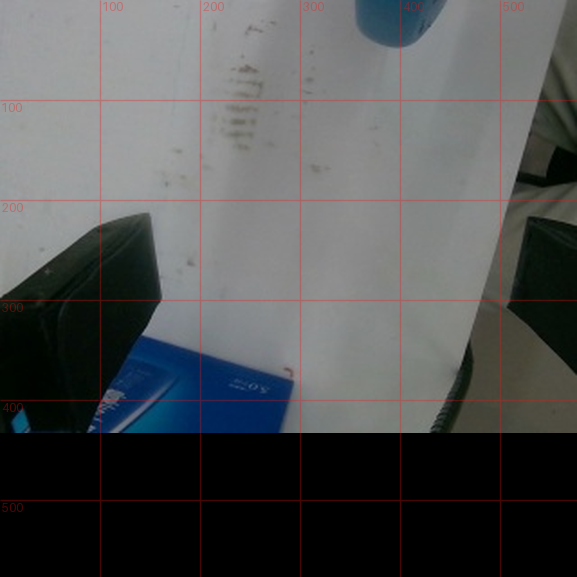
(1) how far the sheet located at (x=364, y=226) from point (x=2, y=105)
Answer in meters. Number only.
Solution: 0.363
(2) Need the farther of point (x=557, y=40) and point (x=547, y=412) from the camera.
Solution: point (x=547, y=412)
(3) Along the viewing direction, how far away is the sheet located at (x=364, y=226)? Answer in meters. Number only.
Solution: 0.340
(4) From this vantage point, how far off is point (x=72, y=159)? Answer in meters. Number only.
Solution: 0.374
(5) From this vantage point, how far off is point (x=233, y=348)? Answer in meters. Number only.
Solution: 0.370
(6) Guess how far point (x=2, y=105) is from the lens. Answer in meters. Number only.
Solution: 0.380
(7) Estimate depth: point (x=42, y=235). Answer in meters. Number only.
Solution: 0.388
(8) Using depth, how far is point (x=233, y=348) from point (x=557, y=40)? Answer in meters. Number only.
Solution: 0.463
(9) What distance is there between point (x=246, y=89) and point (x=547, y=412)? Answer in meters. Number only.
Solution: 1.161
